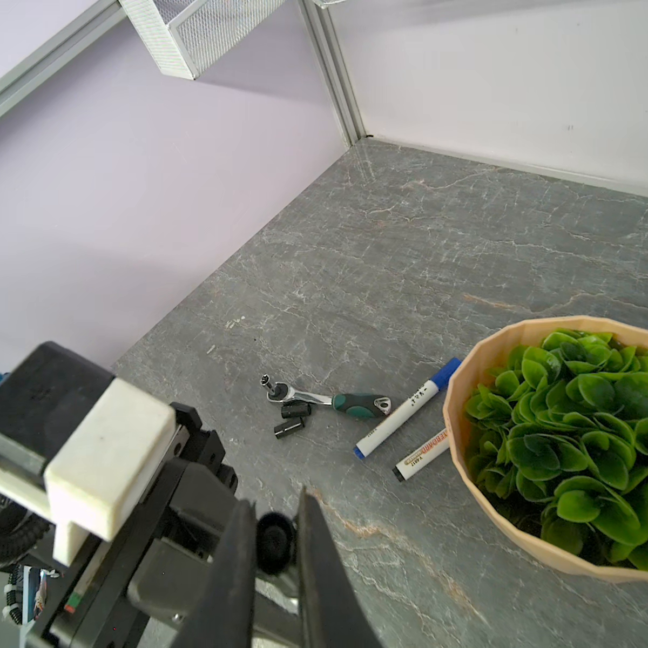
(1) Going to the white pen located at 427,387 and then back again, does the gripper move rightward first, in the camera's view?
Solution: yes
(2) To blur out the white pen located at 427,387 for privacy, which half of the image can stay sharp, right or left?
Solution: left
